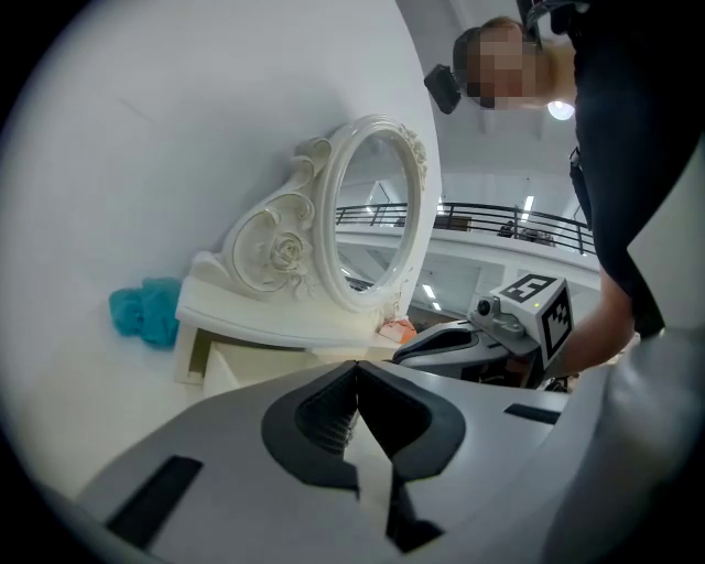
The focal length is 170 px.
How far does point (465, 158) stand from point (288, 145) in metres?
4.651

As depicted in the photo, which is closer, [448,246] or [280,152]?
[280,152]

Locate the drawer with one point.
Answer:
[220,357]

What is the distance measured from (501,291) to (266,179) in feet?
1.304

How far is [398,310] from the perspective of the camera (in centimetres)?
70.7

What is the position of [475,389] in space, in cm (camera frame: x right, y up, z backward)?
(5.0, -4.5, -5.2)

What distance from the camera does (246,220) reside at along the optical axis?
8.34 inches

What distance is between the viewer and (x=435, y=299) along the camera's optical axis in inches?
198.41

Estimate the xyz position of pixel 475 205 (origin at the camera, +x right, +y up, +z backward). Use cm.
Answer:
(253.2, 158.2, -285.5)

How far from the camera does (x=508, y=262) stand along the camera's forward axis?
2096 millimetres

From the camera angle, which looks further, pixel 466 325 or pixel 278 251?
pixel 278 251

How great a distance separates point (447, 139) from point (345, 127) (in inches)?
175.71

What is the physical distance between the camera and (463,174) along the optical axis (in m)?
3.300

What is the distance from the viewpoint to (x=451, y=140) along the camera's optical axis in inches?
111.58

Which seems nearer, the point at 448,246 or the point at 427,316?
the point at 448,246

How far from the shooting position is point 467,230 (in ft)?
9.340

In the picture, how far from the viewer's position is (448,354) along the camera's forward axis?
0.130m

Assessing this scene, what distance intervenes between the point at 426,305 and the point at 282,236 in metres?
5.727
